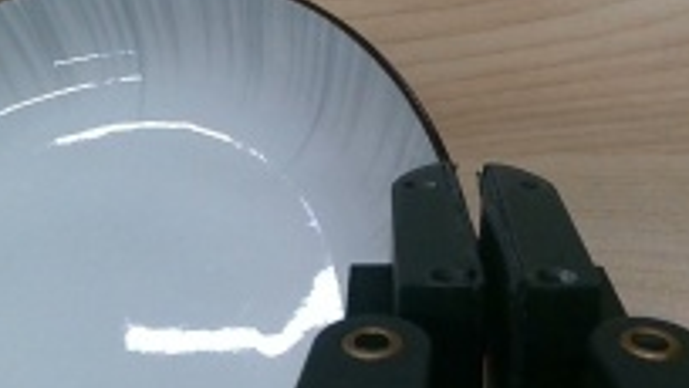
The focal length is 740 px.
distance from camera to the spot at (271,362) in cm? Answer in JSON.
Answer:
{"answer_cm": 13.8}
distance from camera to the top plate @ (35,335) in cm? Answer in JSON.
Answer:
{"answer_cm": 16.2}
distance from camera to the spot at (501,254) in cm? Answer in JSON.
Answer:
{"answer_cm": 8.2}
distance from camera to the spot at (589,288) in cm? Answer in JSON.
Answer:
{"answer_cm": 7.3}
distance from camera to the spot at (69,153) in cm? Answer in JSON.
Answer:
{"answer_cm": 18.0}
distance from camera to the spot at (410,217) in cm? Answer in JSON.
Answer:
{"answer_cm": 8.9}
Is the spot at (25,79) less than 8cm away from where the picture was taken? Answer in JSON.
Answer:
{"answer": false}
